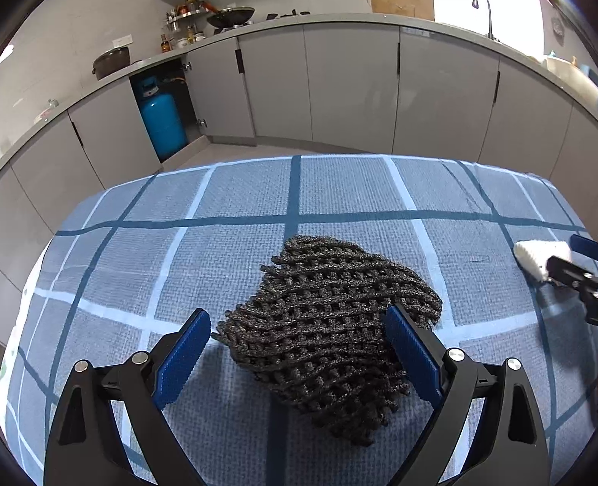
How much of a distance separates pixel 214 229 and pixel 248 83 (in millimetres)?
1270

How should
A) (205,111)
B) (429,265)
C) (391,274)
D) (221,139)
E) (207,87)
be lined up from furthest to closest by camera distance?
1. (221,139)
2. (205,111)
3. (207,87)
4. (429,265)
5. (391,274)

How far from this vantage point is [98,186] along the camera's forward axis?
0.910 m

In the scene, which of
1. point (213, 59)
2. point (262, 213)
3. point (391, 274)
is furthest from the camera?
point (213, 59)

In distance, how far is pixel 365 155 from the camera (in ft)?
0.855

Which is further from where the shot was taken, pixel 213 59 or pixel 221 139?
pixel 221 139

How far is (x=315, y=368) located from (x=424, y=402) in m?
0.071

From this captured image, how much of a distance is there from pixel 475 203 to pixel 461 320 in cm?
13.9

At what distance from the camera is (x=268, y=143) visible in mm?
1372

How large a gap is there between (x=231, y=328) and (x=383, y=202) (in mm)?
163

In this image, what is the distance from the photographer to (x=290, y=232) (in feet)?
0.628

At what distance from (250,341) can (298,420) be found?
53 millimetres

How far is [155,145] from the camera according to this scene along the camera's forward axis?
1275 millimetres

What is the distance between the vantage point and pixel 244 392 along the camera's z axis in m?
0.114

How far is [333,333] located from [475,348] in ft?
0.326

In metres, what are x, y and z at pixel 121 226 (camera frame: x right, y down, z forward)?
(-0.213, -0.021, 0.222)

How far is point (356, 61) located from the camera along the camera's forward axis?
2.542ft

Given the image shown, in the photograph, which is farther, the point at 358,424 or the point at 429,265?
the point at 429,265

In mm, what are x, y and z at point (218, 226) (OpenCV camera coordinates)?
(-73, -16, 205)

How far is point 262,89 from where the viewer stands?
1081mm

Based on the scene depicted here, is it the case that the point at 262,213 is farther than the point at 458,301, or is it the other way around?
the point at 262,213

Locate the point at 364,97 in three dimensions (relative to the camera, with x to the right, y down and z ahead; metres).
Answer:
(0.301, -0.665, 0.893)

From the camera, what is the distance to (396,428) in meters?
0.090
